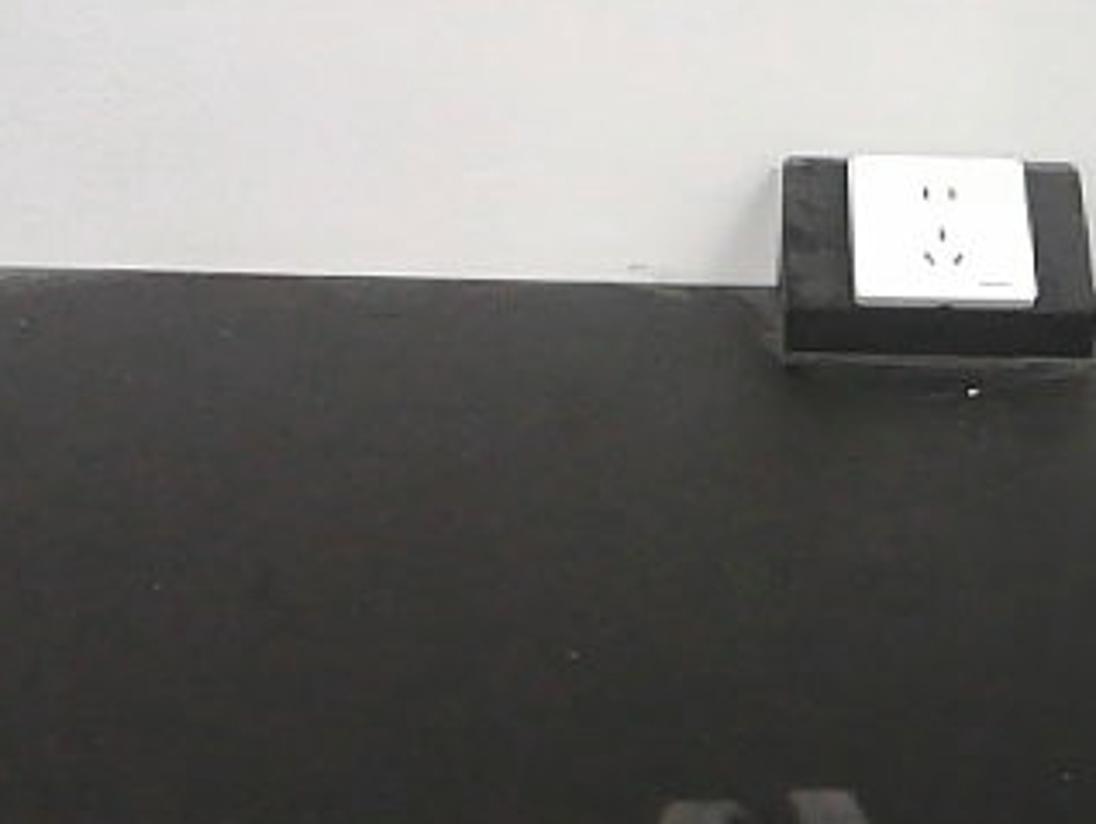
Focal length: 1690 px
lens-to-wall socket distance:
80.4 centimetres
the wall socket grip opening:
8.4 centimetres
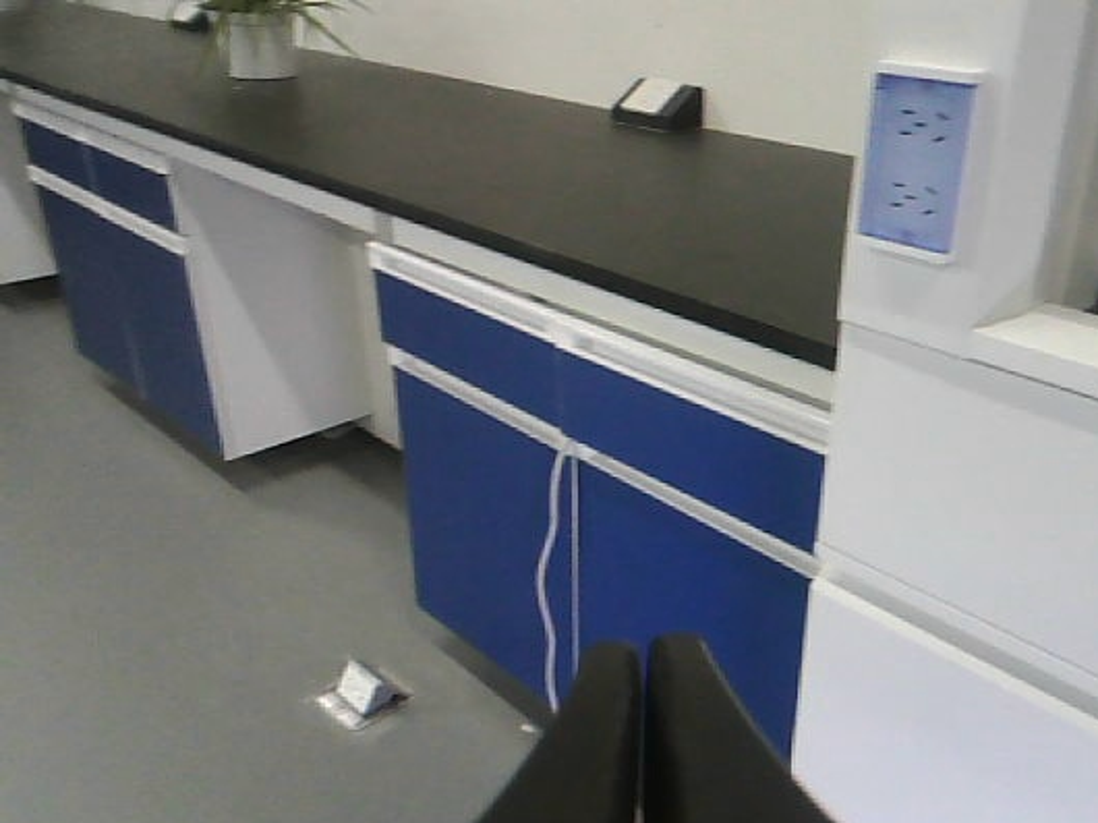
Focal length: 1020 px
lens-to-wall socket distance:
61.3 centimetres
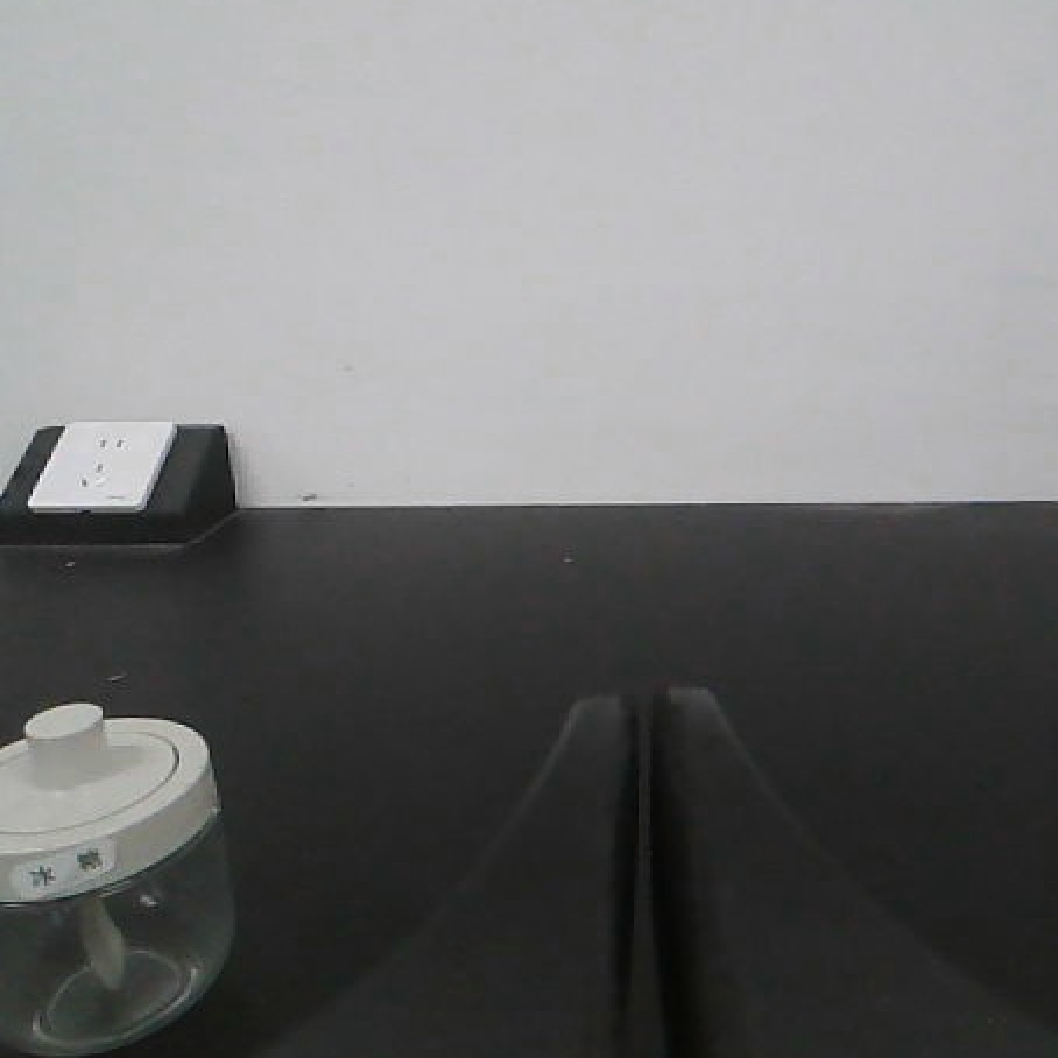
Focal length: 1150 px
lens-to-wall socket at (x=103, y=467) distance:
86.5 centimetres
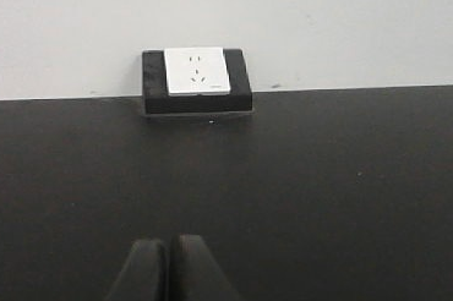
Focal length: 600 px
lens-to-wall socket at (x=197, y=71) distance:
83.2 centimetres
